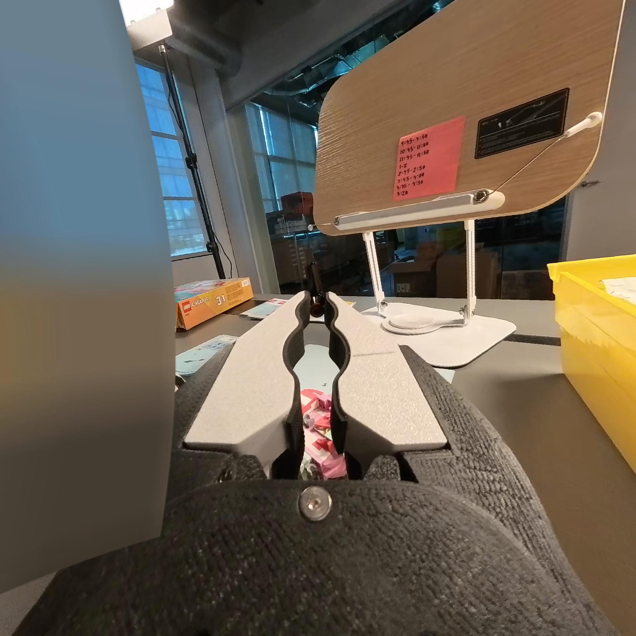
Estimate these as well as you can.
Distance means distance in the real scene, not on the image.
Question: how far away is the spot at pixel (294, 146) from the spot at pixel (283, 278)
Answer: It comes to 8.5 ft.

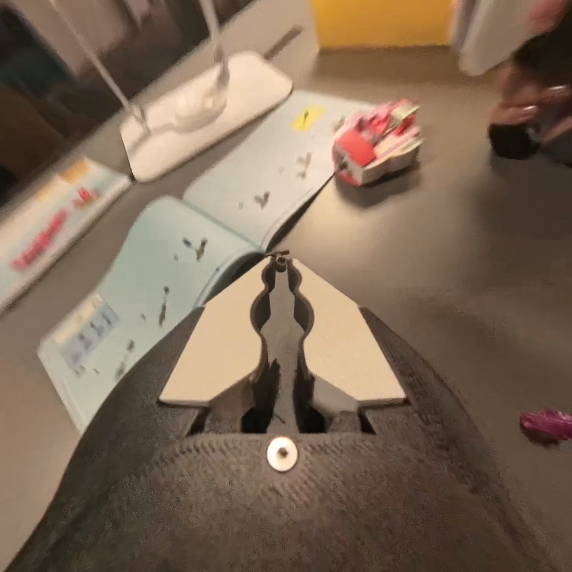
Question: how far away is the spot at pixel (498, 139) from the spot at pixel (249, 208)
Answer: It comes to 0.7 ft.

